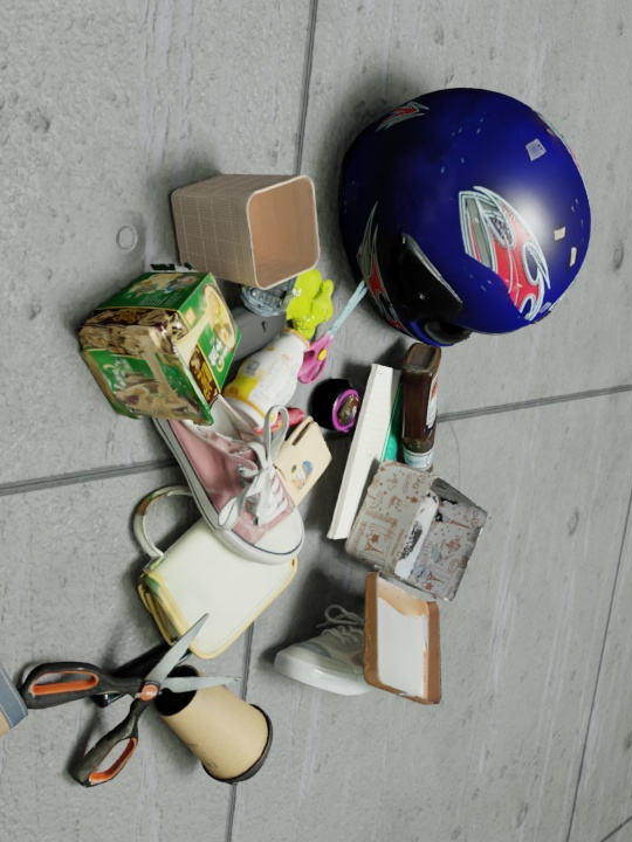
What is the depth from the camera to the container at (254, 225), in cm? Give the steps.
Edges: (174, 231), (318, 231)
Physical size parallel to the image plane ≈ 13.5 cm
Apparent size = 318 - 174 = 144 px
Focal length ≈ 1070 px
Depth = focal length × physical size / apparent size = 1070 × 13.5 / 144 = 100.3 cm
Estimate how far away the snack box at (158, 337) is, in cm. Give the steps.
Edges: (77, 336), (238, 336)
Physical size parallel to the image plane ≈ 14.7 cm
Apparent size = 238 - 77 = 161 px
Depth = focal length × physical size / apparent size = 1070 × 14.7 / 161 = 97.7 cm
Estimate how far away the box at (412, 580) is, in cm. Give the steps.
Edges: (429, 471), (375, 688)
Physical size parallel to the image plane ≈ 27.0 cm
Apparent size = √((429 - 375)² + (688 - 471)²) = 224 px
Depth = focal length × physical size / apparent size = 1070 × 27.0 / 224 = 129.0 cm
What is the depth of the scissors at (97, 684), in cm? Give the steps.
Edges: (21, 695), (208, 617)
Physical size parallel to the image plane ≈ 20.0 cm
Apparent size = √((208 - 21)² + (695 - 617)²) = 203 px
Depth = focal length × physical size / apparent size = 1070 × 20.0 / 203 = 105.4 cm
